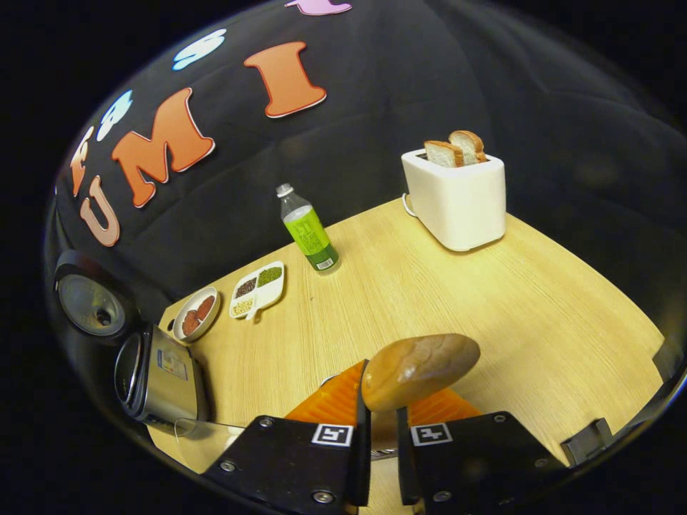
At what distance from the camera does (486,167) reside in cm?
24.7

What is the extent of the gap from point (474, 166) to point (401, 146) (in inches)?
15.19

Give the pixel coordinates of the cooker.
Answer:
(158, 379)

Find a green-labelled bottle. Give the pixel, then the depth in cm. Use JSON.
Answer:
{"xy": [308, 233], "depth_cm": 40.5}

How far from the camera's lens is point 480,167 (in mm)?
249

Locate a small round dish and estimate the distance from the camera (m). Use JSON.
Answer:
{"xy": [196, 314], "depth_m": 0.532}

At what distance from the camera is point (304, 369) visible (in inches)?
11.64

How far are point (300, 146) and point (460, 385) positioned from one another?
65.0 centimetres

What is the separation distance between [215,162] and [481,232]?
0.660 m

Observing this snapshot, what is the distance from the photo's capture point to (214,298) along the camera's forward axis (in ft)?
1.838

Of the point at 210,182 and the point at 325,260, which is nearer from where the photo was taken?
the point at 325,260

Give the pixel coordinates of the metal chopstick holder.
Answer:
(383, 452)

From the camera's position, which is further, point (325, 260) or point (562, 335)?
point (325, 260)

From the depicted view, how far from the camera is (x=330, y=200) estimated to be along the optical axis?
64.5 centimetres

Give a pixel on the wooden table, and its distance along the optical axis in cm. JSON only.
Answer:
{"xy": [491, 308], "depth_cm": 24.7}

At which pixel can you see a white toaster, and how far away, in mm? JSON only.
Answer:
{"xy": [456, 200], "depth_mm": 281}

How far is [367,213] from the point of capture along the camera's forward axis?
631 mm

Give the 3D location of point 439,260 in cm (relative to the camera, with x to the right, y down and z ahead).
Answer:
(16.3, 0.4, 36.6)

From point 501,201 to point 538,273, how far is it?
0.452ft

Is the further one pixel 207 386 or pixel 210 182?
pixel 210 182

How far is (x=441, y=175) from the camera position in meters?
0.269

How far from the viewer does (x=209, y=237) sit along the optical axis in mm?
643

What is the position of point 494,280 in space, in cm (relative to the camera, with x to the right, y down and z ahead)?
(21.7, 3.8, 28.0)
